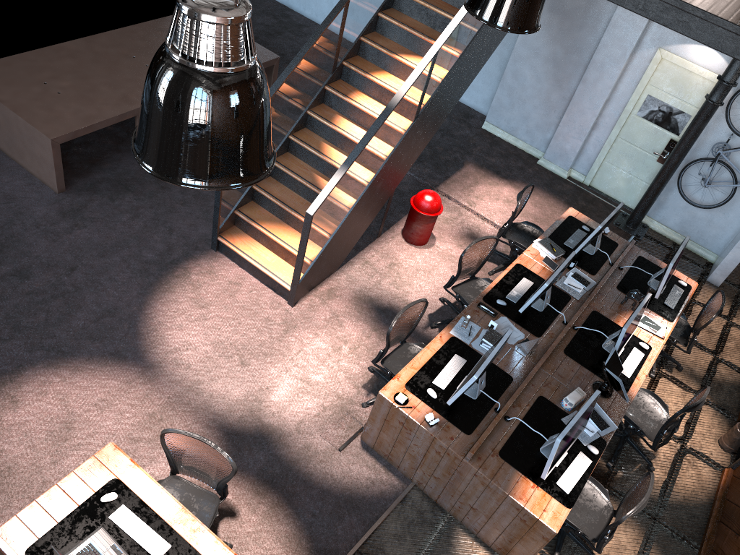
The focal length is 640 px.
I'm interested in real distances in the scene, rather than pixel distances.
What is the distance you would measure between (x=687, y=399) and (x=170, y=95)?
23.2 feet

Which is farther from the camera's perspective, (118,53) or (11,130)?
(118,53)

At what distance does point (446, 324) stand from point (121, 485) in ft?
12.8

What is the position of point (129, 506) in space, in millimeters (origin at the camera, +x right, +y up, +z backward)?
(-1589, -1517, -4237)

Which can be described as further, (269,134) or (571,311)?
(571,311)

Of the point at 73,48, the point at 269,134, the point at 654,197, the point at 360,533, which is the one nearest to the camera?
the point at 269,134

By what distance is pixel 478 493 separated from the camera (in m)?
5.17

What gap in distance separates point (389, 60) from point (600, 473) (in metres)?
4.85

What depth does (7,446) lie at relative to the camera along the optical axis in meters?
5.09

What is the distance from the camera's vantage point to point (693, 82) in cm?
849

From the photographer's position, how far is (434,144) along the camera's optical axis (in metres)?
9.84

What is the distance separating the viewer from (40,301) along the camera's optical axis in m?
6.14

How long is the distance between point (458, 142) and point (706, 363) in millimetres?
4746

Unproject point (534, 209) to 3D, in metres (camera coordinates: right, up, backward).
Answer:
(2.36, 0.98, -9.20)

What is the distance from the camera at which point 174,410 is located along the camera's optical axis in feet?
18.5

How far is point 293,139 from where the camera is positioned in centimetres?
709

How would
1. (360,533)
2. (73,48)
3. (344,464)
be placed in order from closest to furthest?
1. (360,533)
2. (344,464)
3. (73,48)

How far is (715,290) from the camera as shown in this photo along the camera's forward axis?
8.82 meters

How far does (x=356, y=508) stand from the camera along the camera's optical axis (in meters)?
5.39

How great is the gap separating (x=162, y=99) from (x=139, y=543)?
3.31 meters

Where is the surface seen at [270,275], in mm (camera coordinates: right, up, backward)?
(-1052, 19, -6786)

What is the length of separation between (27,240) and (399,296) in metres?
3.99

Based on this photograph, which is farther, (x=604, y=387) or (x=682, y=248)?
(x=682, y=248)
